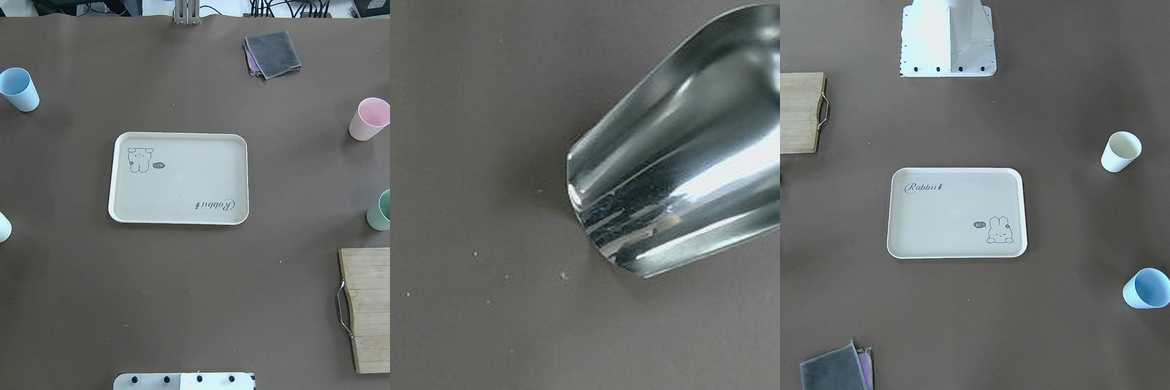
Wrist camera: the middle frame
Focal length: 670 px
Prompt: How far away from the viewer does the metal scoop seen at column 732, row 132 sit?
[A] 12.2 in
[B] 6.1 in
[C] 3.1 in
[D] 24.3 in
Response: A

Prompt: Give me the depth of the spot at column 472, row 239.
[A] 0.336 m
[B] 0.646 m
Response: A

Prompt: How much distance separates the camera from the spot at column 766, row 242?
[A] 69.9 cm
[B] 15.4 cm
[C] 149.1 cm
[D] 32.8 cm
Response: D

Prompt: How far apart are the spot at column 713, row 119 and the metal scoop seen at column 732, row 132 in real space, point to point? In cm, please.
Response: 1.1 cm.

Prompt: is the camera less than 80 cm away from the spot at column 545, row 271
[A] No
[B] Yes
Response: B

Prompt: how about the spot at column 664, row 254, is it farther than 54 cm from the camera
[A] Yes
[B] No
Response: B

